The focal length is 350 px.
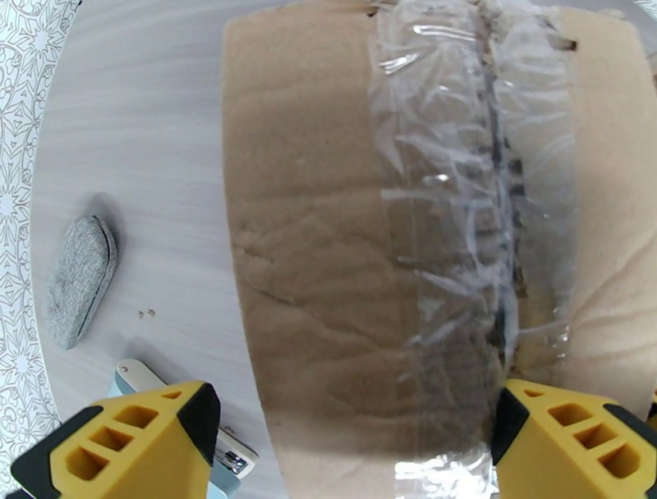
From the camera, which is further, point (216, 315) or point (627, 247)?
point (216, 315)

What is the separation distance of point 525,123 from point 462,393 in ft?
0.234

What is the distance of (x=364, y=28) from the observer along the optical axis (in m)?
0.074

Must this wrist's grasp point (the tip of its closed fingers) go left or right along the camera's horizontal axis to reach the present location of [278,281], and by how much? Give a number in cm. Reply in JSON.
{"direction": "left", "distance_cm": 1.9}

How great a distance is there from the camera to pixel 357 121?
0.252 ft

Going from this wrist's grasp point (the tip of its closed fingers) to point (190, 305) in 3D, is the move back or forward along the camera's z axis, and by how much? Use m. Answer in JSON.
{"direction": "forward", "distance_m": 0.161}

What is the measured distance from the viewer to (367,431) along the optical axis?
8.3cm

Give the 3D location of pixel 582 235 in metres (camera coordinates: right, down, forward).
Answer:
(0.064, -0.001, 0.079)

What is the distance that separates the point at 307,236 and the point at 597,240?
0.261ft

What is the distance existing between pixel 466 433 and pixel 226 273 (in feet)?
0.692

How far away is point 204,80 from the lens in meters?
0.239

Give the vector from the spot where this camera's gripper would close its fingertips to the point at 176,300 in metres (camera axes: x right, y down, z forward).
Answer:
(-0.142, 0.002, 0.162)

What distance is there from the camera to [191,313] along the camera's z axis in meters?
0.252

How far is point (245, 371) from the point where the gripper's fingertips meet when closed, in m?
0.192

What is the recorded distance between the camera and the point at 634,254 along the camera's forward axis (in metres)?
0.075

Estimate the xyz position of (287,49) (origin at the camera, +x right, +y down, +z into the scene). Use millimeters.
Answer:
(-15, -47, 76)

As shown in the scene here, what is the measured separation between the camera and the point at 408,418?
0.267 feet

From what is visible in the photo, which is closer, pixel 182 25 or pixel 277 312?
pixel 277 312

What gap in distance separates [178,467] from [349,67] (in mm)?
107

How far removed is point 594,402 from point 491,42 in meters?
0.099

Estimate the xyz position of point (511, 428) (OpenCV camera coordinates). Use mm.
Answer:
(44, 51, 75)

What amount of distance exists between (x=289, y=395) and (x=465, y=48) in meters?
0.099

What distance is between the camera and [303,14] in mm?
75

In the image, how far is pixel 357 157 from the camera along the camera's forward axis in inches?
3.06
